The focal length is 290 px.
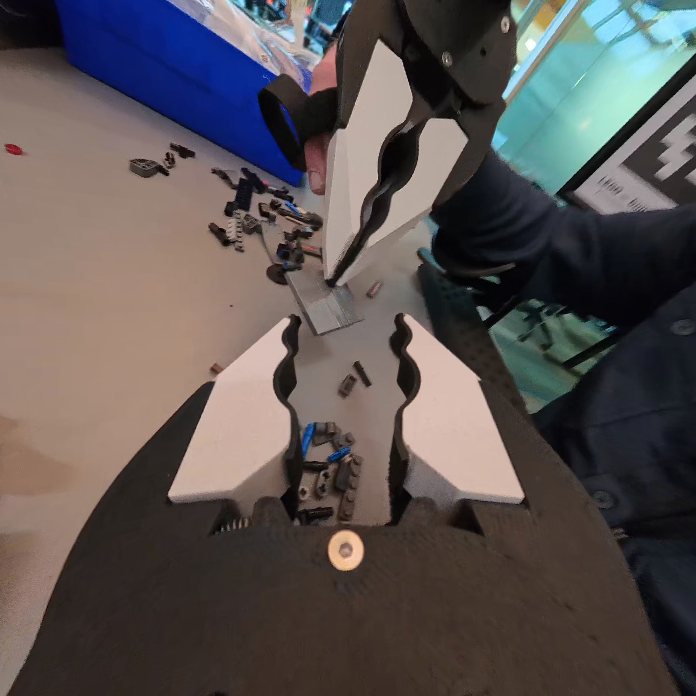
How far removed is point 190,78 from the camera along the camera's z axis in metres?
0.32

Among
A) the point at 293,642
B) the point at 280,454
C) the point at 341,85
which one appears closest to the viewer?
the point at 293,642

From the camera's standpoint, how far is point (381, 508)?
7.29 inches

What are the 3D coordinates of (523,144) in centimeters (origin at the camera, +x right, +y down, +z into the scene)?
(224.8, -261.1, 374.6)

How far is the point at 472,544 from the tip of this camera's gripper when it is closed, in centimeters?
11.5

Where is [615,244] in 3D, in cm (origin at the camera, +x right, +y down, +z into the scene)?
(30.0, -11.6, 32.7)

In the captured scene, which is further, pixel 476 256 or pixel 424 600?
pixel 476 256

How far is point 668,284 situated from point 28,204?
1.834ft

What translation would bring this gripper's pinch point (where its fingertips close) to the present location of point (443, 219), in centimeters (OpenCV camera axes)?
(10.3, -12.3, 16.3)

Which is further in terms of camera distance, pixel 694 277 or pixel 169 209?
pixel 694 277

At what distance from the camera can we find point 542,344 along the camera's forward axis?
284.0 cm

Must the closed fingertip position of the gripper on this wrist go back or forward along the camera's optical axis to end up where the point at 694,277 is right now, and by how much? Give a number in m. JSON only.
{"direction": "forward", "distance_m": 0.142}

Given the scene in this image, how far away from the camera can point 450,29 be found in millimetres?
133

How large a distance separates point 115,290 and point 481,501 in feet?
0.73

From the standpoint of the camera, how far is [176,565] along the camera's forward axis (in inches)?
1.87

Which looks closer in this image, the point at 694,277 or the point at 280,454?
the point at 280,454

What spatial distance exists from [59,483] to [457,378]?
0.16 metres

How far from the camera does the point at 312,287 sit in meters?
0.14

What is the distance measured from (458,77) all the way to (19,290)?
24.9 cm

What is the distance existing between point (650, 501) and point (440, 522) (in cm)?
30.7

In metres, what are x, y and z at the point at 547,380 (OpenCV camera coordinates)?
(1.618, 0.263, 2.371)

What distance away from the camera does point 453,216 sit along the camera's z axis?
30.4cm

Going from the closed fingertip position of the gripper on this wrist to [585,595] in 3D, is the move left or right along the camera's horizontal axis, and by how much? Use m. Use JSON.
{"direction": "right", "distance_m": 0.038}

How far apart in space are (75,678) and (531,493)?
0.08m

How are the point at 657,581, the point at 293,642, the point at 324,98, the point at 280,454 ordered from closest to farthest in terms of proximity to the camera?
the point at 293,642 → the point at 280,454 → the point at 324,98 → the point at 657,581

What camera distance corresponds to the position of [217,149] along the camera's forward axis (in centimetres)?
37.2

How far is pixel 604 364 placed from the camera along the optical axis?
0.30 meters
